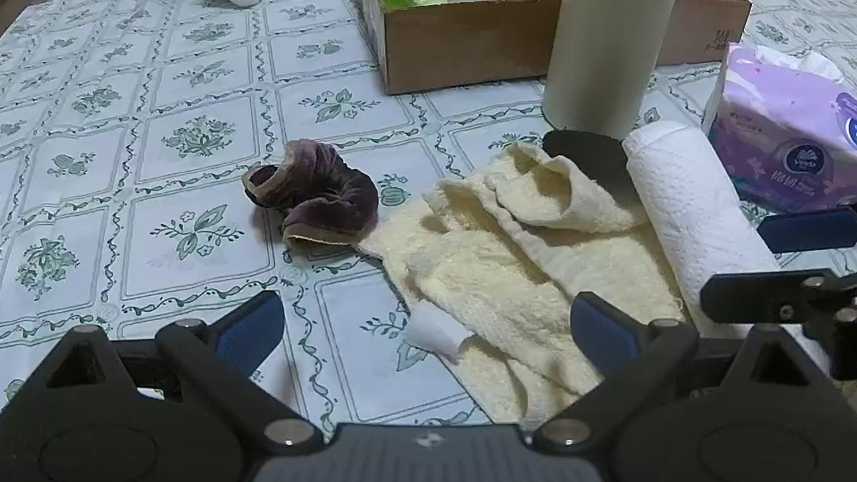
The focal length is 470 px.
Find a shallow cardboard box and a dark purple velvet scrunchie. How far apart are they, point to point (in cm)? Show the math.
Shallow cardboard box: pixel (478, 40), depth: about 30.5 cm
Dark purple velvet scrunchie: pixel (312, 202), depth: about 20.9 cm
Offset across the image: about 13.5 cm
Depth offset = 30.5 - 20.9 = 9.6 cm
Total distance = sqrt(offset across the image^2 + depth offset^2) = sqrt(13.5^2 + 9.6^2) = 16.6 cm
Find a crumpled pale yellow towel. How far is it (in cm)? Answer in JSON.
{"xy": [523, 262], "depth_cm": 20.0}
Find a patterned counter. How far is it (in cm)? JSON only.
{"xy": [201, 136], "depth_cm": 28.6}
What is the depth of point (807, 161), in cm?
21.1
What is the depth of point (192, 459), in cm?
4.7
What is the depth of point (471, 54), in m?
0.313
